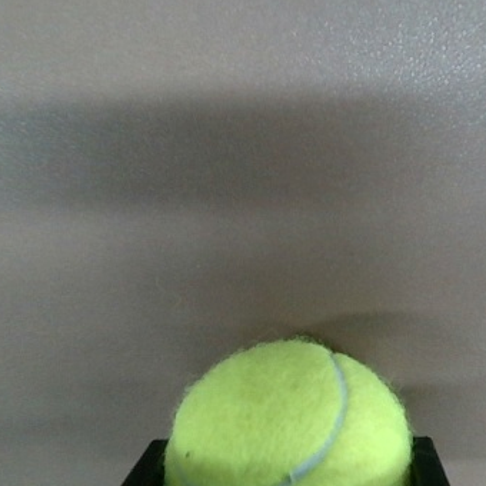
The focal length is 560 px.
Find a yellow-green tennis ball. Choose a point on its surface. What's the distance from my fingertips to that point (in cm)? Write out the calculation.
Where the fingertips would meet: at (291, 461), depth ≈ 16.4 cm
Yellow-green tennis ball: at (288, 453), depth ≈ 12.2 cm
Ahead = object depth - fingertip depth = 12.2 - 16.4 = -4.2 cm
Right of the fingertips ≈ 0.2 cm
Down from the fingertips ≈ -1.7 cm
Distance = sqrt(ahead^2 + right^2 + down^2) = sqrt((-4.2)^2 + 0.2^2 + (-1.7)^2) = 4.5 cm
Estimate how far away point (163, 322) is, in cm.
16.6
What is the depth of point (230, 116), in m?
0.150
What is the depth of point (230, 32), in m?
0.144
